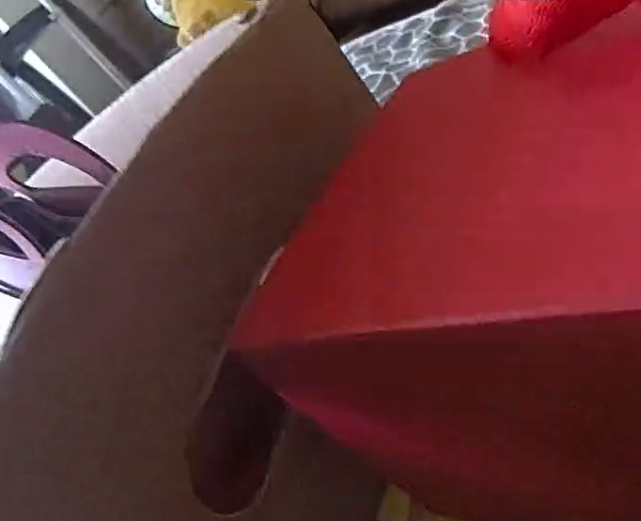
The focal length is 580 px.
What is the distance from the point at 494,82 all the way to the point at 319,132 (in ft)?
0.242

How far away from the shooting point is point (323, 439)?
0.184 meters

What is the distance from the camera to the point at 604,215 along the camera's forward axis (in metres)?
0.082

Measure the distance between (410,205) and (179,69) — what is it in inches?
7.08

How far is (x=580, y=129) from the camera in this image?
0.103m

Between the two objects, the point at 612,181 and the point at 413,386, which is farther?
the point at 413,386

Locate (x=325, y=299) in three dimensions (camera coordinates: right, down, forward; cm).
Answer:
(0.1, 0.8, 12.0)

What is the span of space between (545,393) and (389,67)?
0.445 meters

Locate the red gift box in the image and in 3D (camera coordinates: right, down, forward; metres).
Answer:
[555, 295], at (0.033, 0.004, 0.077)

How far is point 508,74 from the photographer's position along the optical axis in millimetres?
143

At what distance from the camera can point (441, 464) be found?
0.445 ft

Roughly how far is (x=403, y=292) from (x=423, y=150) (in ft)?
0.171

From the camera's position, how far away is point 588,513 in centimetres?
12.1

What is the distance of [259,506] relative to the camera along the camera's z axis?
0.523ft

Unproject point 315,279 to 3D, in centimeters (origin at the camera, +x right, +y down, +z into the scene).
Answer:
(-0.1, 0.4, 13.0)

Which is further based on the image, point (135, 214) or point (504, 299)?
point (135, 214)

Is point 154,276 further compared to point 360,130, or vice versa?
point 360,130

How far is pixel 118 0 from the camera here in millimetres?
1709
